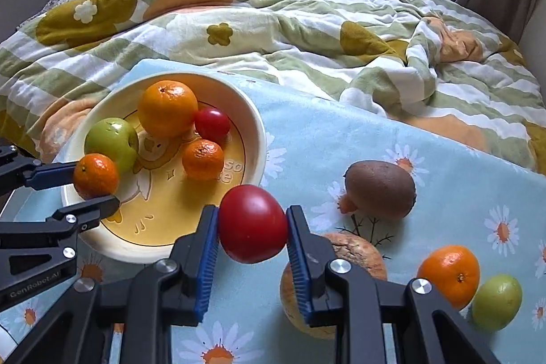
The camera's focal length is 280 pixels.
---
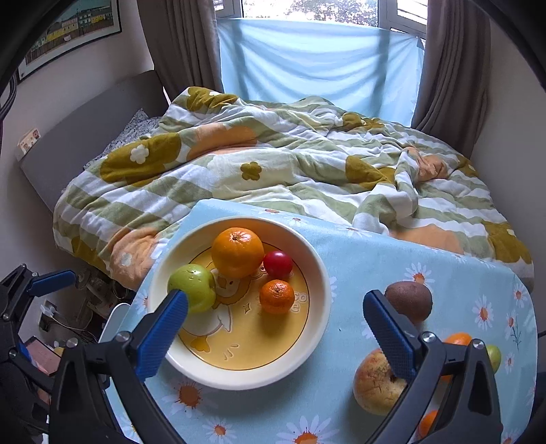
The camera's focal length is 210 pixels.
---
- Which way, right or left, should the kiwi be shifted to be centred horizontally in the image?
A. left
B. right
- A
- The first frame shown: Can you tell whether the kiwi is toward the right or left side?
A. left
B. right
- B
